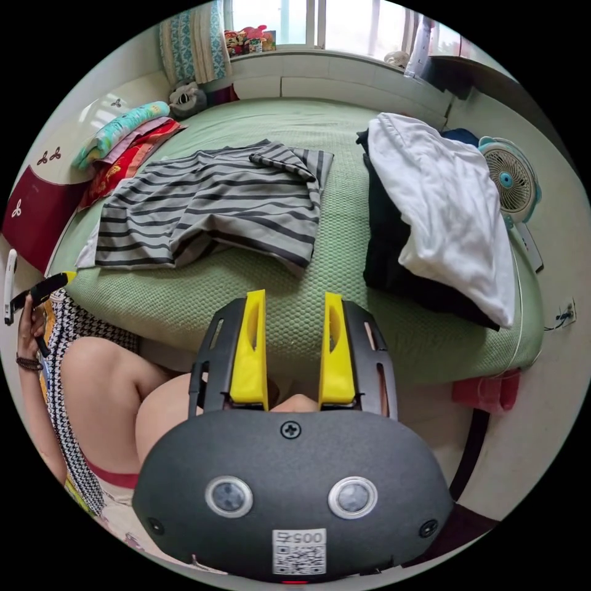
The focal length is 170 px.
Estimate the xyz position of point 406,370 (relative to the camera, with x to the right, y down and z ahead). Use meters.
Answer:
(0.170, 0.109, 0.222)

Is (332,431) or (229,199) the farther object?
(229,199)

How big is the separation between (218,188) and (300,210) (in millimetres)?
174

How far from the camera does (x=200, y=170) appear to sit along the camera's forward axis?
0.32 meters

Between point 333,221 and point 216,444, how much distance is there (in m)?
0.31

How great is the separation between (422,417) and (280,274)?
2.967 feet

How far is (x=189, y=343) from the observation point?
235mm

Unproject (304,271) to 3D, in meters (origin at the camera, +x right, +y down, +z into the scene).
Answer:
(0.011, -0.040, 0.238)

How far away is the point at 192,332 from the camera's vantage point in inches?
8.92

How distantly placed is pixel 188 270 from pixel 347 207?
30.1 centimetres

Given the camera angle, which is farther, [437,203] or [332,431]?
[437,203]

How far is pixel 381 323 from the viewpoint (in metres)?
0.22

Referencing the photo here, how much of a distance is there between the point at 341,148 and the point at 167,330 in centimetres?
59.6

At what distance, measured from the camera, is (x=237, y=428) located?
4.4 cm

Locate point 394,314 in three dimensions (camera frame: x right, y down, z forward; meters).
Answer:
(0.138, 0.019, 0.219)

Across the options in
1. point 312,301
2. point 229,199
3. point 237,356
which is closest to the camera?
point 237,356

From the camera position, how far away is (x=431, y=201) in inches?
3.77

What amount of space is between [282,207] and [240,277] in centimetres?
14.1

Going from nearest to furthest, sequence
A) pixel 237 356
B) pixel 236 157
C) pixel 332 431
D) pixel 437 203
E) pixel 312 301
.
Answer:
1. pixel 332 431
2. pixel 237 356
3. pixel 437 203
4. pixel 312 301
5. pixel 236 157

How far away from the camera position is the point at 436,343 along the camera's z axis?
21.2 cm

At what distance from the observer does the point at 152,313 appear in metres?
0.23

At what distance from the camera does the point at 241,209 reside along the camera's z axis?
0.882ft

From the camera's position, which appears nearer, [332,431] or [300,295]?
[332,431]
